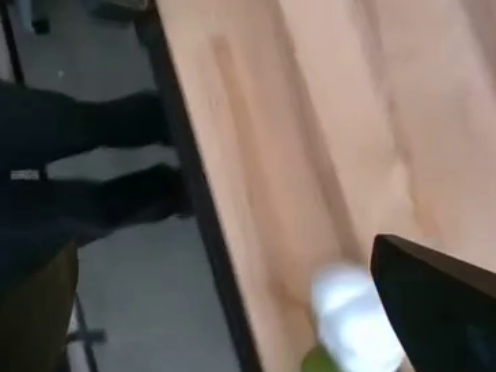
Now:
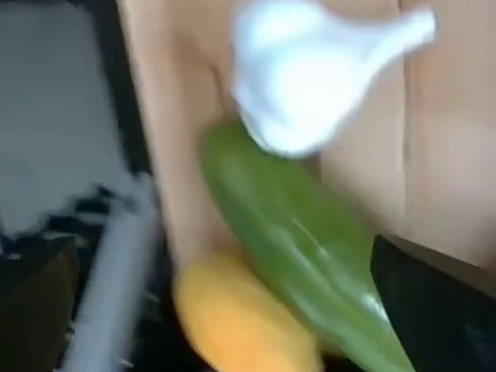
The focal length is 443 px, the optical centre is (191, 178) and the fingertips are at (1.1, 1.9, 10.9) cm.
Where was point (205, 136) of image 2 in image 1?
[305, 366]
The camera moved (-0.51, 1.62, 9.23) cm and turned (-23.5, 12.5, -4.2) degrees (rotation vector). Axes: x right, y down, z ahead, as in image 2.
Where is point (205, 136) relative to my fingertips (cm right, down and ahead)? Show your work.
Match in image 1: (305, 366)
Lens distortion: small
Without the rotation = (305, 366) rotated by (23.5, -12.5, 4.2) degrees = (194, 175)
Parallax in y = 175 - 136 = 39 px
Pixels from centre = 175 - 178 = -3 px
Depth = (focal length · move down - pixels from centre · move ahead) / parallax = (443 · 1.62 - (-3) · 9.23) / 39 = (717.66 - (-27.69)) / 39 = 745.35 / 39 = 19.1 cm
Right of the camera = (x - centre x) · depth / focal length = (205 - 191) · 19.1 / 443 = 0.6 cm
Down from the camera = (y - centre y) · depth / focal length = (136 - 178) · 19.1 / 443 = -1.8 cm
From the fingertips = (right, down, depth) - fingertips = (0.6, -1.8, 19.1) - (1.1, 1.9, 10.9) = (-0.5, -3.7, 8.2) cm
If I closed now, would that point be between the fingertips? no
